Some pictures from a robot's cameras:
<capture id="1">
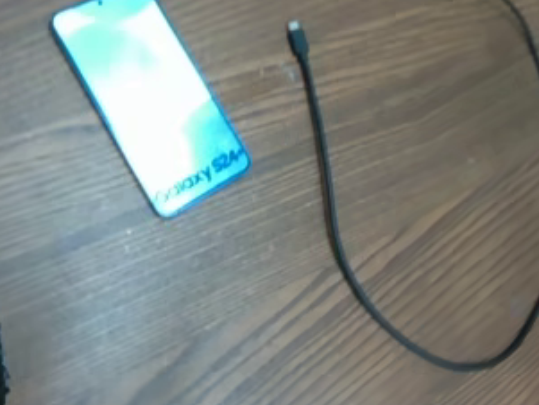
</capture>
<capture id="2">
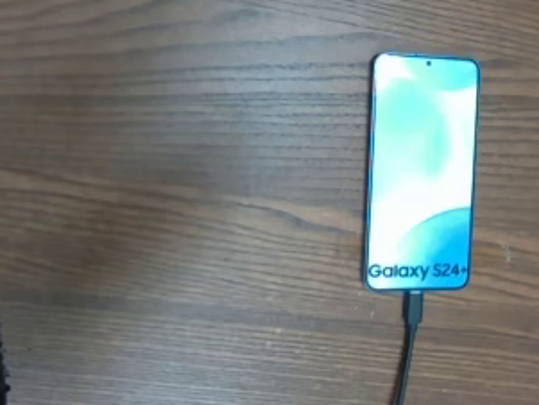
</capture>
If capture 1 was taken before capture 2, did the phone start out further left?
yes

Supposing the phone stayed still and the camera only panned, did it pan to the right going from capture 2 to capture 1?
yes

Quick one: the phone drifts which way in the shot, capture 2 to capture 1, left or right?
left

